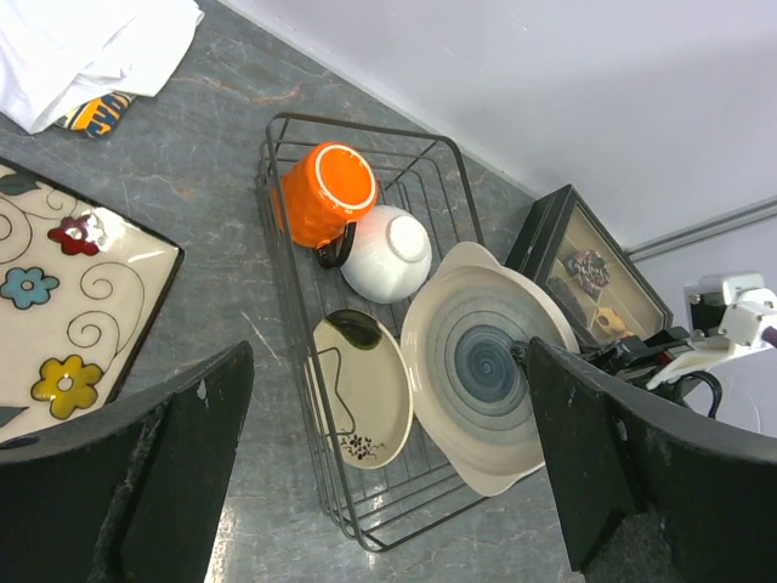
How long is the cream round plate at [370, 400]?
It comes to about 143 mm.

Camera-to-rack at [384, 507] range?
It's about 522 mm away.

the depth at the round glazed dish at [478, 306]?
It's about 416 mm away.

